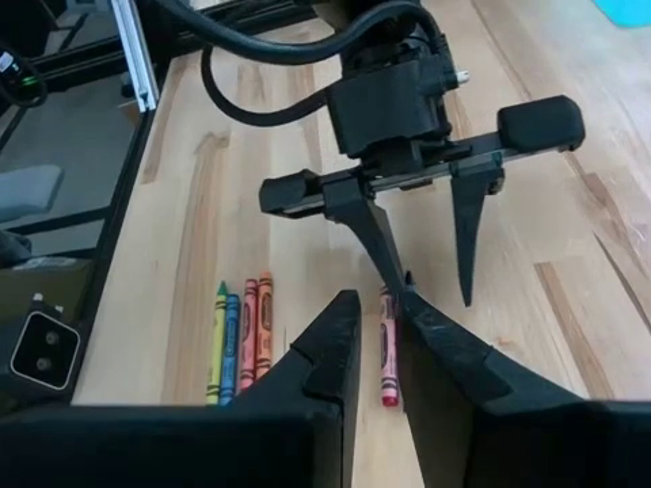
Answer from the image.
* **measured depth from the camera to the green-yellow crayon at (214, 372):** 27.9 centimeters.
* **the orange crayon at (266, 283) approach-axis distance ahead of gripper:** 18.8 centimeters.
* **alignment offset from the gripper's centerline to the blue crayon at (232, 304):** Left by 8.6 centimeters, down by 9.4 centimeters.
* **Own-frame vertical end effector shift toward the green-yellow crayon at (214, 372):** Down.
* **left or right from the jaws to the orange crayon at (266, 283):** Left.
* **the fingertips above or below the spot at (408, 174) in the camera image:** Below.
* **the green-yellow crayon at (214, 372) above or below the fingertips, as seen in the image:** Below.
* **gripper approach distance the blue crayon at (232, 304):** 17.8 centimeters.
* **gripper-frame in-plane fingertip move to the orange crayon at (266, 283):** Left by 6.3 centimeters, down by 8.3 centimeters.
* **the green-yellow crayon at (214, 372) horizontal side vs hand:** Left.
